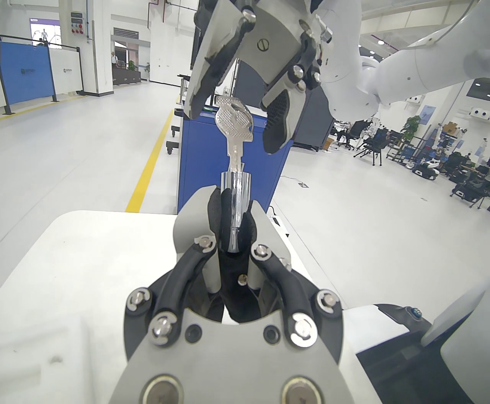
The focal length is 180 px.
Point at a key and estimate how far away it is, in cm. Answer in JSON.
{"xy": [234, 119], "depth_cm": 12.1}
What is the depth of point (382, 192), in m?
3.10
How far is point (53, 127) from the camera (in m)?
2.46
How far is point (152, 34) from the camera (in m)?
5.47
